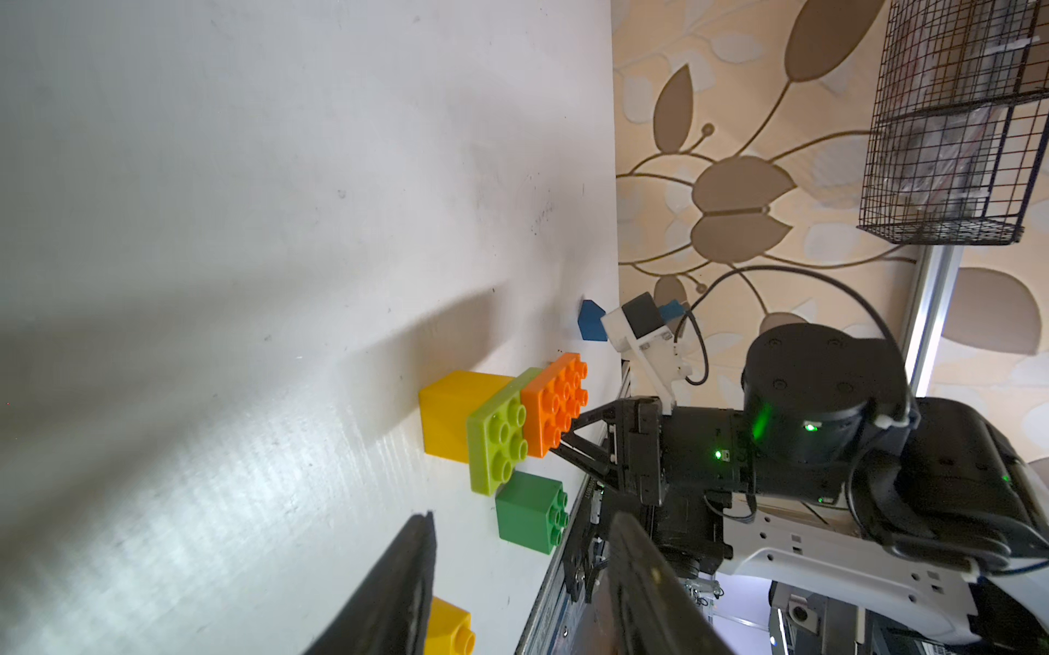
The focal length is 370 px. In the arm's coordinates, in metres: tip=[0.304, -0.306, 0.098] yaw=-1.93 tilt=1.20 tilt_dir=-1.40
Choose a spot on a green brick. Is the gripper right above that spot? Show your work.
Green brick: at (533, 499)
Where the gripper would land: (311, 482)
Gap right in the picture ~ 0.144 m
Gap up in the picture ~ -0.056 m
Picture right, in the arm's axes = (cos(yaw), sin(yaw)) = (cos(-1.93), sin(-1.93)) = (-0.352, -0.936)
Picture up, in the arm's axes = (-sin(yaw), cos(yaw)) = (0.936, -0.352)
Move = gap right * picture right + gap up * picture up = 0.144 * (-0.352, -0.936) + (-0.056) * (0.936, -0.352) = (-0.103, -0.115) m
Goal = tip + move = (0.304, -0.306) + (-0.103, -0.115) = (0.201, -0.421) m
Length of the move = sqrt((-0.103)**2 + (-0.115)**2) = 0.154 m
Lined up (within 0.02 m)? 0.154 >= 0.02, so no
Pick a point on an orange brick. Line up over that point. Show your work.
Orange brick: at (555, 399)
Where the gripper would land: (311, 482)
Gap right in the picture ~ 0.078 m
Gap up in the picture ~ 0.020 m
Picture right, in the arm's axes = (cos(yaw), sin(yaw)) = (cos(-1.93), sin(-1.93)) = (-0.352, -0.936)
Picture up, in the arm's axes = (-sin(yaw), cos(yaw)) = (0.936, -0.352)
Move = gap right * picture right + gap up * picture up = 0.078 * (-0.352, -0.936) + 0.020 * (0.936, -0.352) = (-0.009, -0.080) m
Goal = tip + move = (0.304, -0.306) + (-0.009, -0.080) = (0.295, -0.386) m
Length of the move = sqrt((-0.009)**2 + (-0.080)**2) = 0.081 m
Lined up before the move (within 0.02 m)? 0.081 >= 0.02, so no
